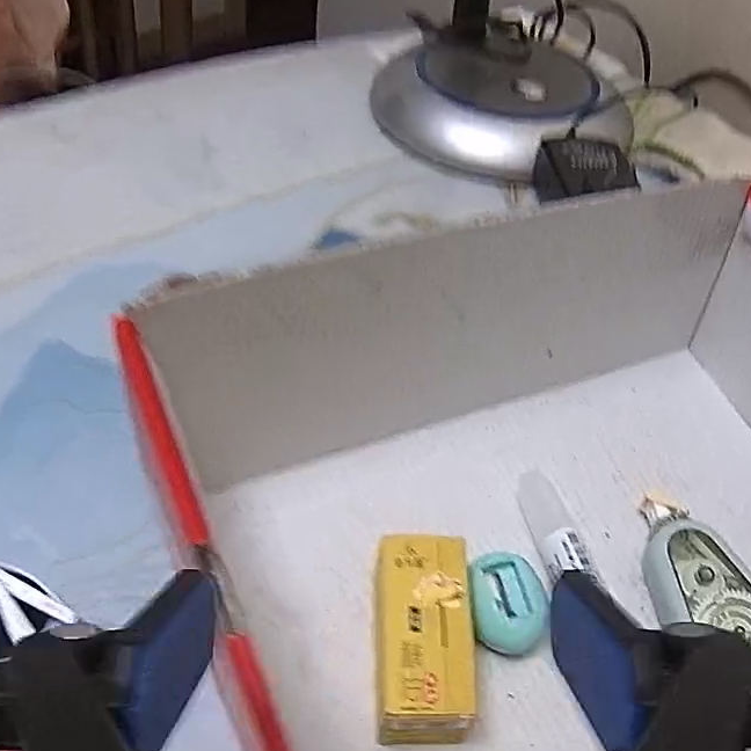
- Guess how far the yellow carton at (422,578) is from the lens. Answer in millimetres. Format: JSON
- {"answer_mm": 306}
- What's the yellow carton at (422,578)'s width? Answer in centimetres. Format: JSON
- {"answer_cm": 3.4}
